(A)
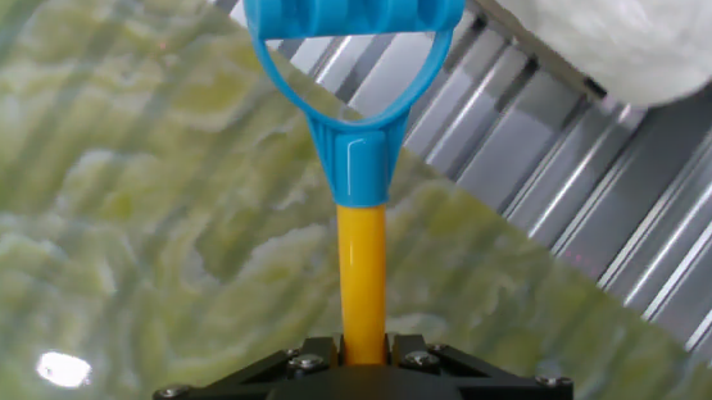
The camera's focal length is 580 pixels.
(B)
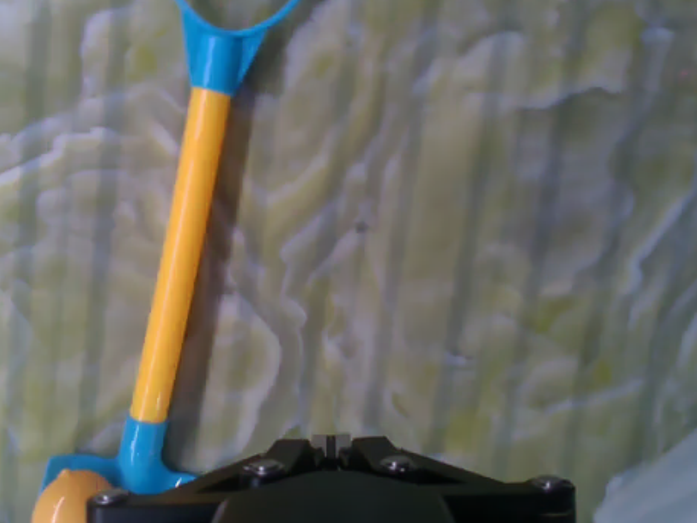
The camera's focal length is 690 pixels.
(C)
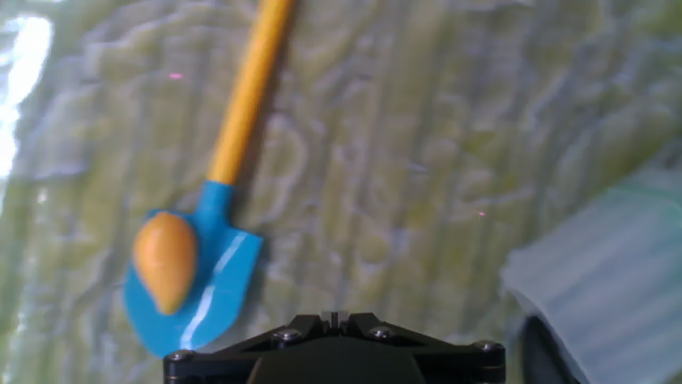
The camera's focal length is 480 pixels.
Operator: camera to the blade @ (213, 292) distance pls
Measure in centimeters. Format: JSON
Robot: {"answer_cm": 40.9}
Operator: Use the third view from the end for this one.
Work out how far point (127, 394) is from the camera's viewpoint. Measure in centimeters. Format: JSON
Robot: {"answer_cm": 34.5}
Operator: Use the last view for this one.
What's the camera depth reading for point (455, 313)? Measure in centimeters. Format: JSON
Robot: {"answer_cm": 44.4}
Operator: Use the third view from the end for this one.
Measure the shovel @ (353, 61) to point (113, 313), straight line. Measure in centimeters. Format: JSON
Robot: {"answer_cm": 19.6}
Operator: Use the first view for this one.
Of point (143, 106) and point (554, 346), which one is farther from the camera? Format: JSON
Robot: {"answer": "point (554, 346)"}
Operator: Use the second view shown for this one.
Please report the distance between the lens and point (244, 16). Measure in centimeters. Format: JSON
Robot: {"answer_cm": 37.3}
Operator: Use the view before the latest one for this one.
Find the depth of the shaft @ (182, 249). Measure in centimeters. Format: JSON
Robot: {"answer_cm": 35.9}
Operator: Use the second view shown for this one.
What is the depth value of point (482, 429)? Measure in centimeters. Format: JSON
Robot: {"answer_cm": 39.7}
